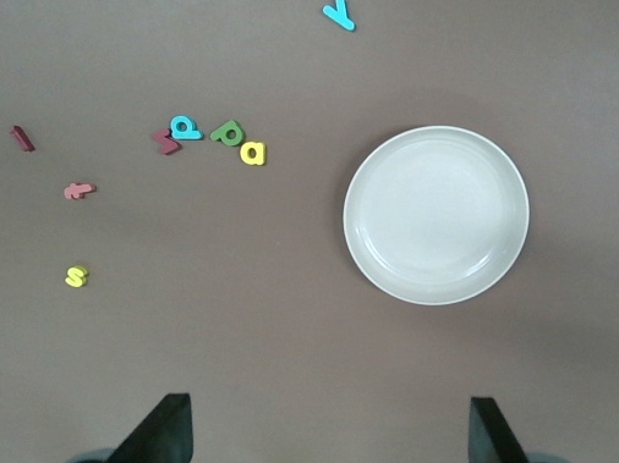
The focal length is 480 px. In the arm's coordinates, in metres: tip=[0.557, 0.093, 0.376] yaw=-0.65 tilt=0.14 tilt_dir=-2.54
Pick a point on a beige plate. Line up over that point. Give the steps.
Beige plate: at (434, 215)
Spot straight below the gripper: (367, 205)
Error right in the image ≈ 0.074 m
Error up in the image ≈ -0.014 m
Image right, in the arm's axes = (cos(yaw), sin(yaw)) = (cos(-0.65), sin(-0.65)) = (0.796, -0.605)
Image up, in the arm's axes = (-sin(yaw), cos(yaw)) = (0.605, 0.796)
Move = error right × image right + error up × image up = 0.074 × (0.796, -0.605) + (-0.014) × (0.605, 0.796) = (0.050, -0.056) m
New position = tip + move = (0.557, 0.093) + (0.050, -0.056) = (0.607, 0.037) m
Distance to move = √(0.050² + (-0.056)²) = 0.075 m
Lined up to begin with (within 0.02 m)? 0.075 ≥ 0.02, so no
